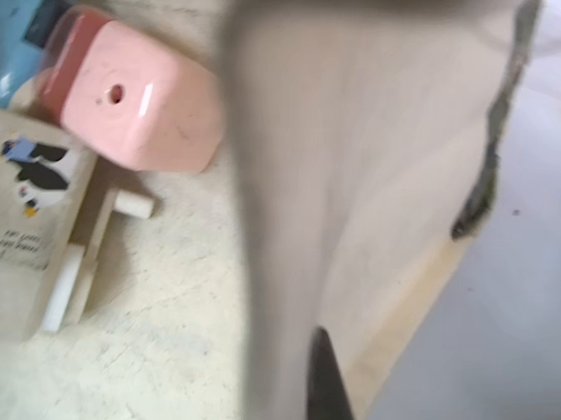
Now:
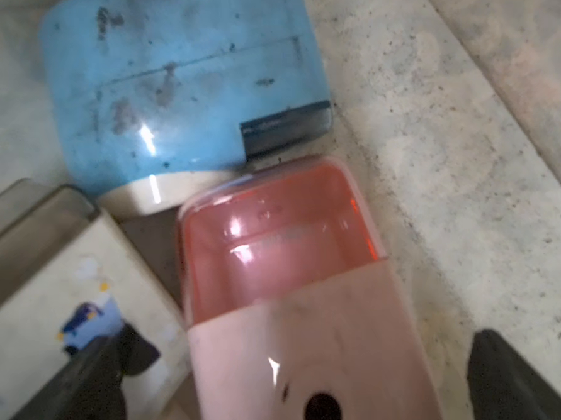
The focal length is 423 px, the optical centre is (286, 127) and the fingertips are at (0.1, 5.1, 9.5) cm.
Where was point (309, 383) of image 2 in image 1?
[106, 86]
